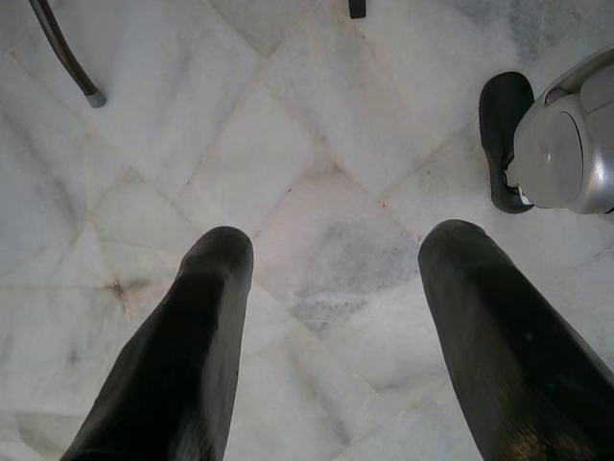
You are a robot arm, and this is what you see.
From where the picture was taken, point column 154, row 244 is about 68.8 cm away.
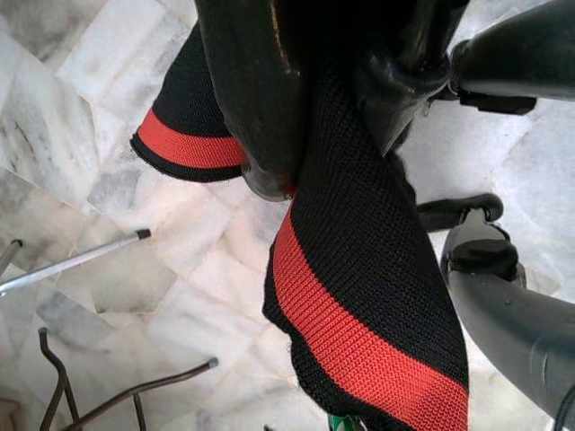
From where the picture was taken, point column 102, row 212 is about 97.4 cm away.
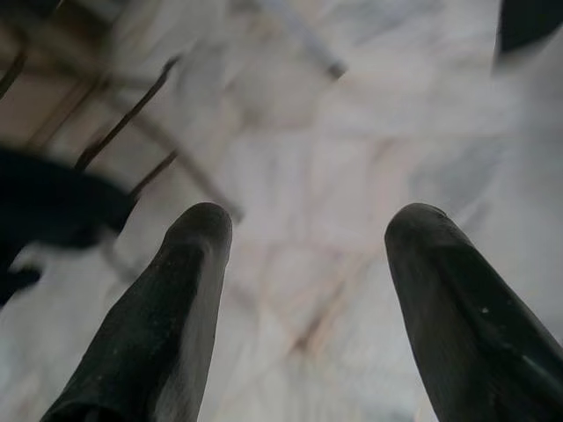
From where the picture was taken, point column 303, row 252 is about 80.7 cm away.
